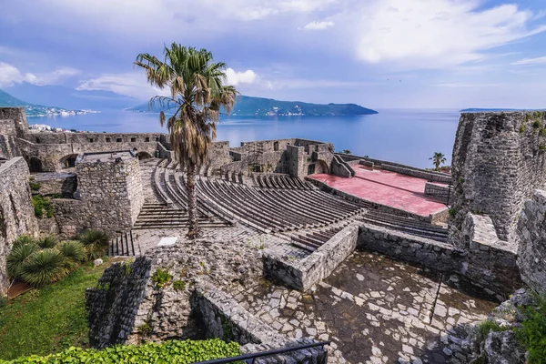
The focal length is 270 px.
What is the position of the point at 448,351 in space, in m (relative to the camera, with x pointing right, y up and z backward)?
(3.22, -3.12, -4.90)

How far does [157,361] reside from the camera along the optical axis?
4141 mm

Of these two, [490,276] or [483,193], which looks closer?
[490,276]

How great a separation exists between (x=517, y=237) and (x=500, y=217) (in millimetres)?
1706

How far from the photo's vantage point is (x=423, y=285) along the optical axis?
6.71 m

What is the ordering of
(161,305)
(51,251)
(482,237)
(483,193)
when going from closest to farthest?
(161,305)
(482,237)
(483,193)
(51,251)

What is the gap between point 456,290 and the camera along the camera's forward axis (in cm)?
648

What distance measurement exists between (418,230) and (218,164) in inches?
817

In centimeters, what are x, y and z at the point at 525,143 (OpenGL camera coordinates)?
(899, 138, -950)

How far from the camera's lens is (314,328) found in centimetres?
542

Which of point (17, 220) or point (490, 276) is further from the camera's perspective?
point (17, 220)

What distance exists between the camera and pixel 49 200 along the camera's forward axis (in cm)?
1435

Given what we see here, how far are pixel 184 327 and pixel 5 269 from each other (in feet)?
32.6

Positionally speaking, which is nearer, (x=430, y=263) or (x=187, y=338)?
(x=187, y=338)

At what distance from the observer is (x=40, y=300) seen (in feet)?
32.4

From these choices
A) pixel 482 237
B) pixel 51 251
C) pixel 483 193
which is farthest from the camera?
pixel 51 251

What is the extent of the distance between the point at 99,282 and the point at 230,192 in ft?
44.4

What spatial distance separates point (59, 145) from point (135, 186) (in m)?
19.7

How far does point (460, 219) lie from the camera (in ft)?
32.2

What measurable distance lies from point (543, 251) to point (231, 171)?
27.1 metres

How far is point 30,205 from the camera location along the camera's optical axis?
1379cm

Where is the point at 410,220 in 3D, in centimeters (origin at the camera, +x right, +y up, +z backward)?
(971, -272, -1880)

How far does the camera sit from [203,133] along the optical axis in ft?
37.7
